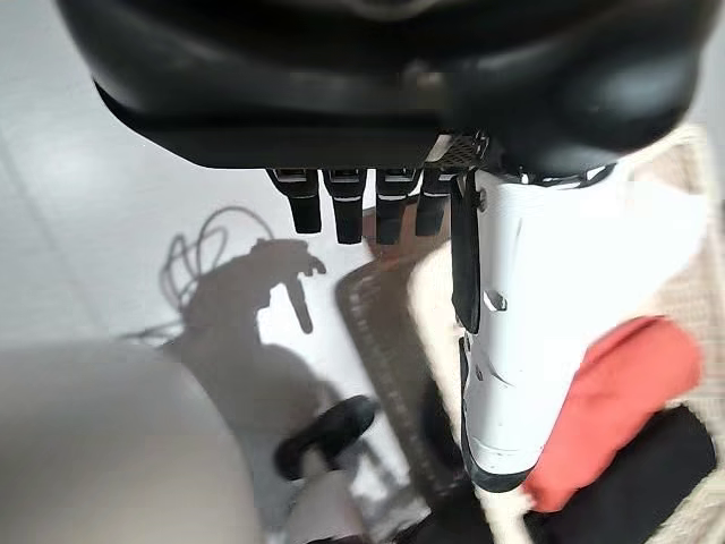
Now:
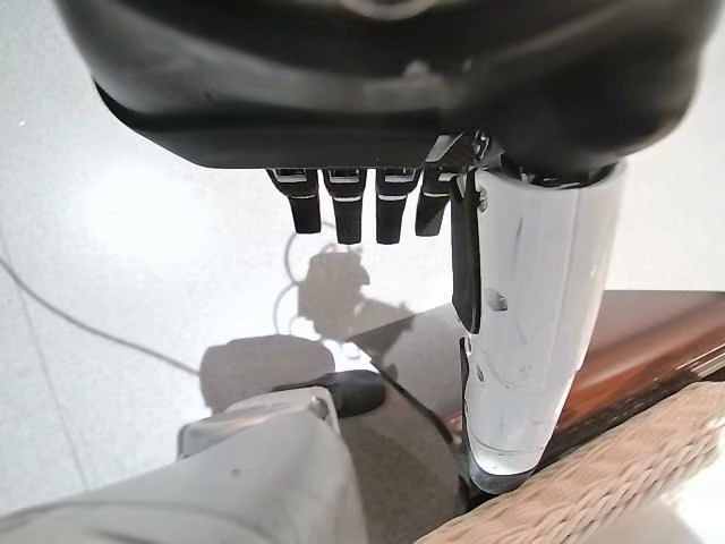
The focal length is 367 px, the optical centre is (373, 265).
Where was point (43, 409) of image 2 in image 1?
[53, 280]
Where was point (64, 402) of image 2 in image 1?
[74, 273]
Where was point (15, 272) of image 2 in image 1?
out of view
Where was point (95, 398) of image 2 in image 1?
[106, 268]
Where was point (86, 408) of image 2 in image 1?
[98, 277]
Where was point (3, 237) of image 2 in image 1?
out of view
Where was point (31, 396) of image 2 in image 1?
[38, 268]
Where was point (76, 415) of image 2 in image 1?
[89, 284]
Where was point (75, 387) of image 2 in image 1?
[83, 258]
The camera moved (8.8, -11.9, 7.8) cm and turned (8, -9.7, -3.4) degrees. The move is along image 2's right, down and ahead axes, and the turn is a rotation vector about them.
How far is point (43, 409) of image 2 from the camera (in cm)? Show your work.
In image 1: (53, 280)
Lens distortion: small
Without the rotation = (53, 280) rotated by (-8, 9.7, 3.4) degrees = (145, 312)
Shift in x = 145 - 43 = 102 px
Pixels from centre = 145 - 373 = -228 px
Depth = (focal length · move right - pixels from centre · move ahead) / shift = (367 · 8.8 - (-228) · 7.8) / 102 = (3229.6 - (-1778.4)) / 102 = 5008 / 102 = 49.1 cm
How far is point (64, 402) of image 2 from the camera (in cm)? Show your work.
In image 1: (74, 273)
Lens distortion: small
Without the rotation = (74, 273) rotated by (-8, 9.7, 3.4) degrees = (162, 307)
Shift in x = 162 - 64 = 98 px
Pixels from centre = 162 - 373 = -211 px
Depth = (focal length · move right - pixels from centre · move ahead) / shift = (367 · 8.8 - (-211) · 7.8) / 98 = (3229.6 - (-1645.8)) / 98 = 4875.4 / 98 = 49.7 cm
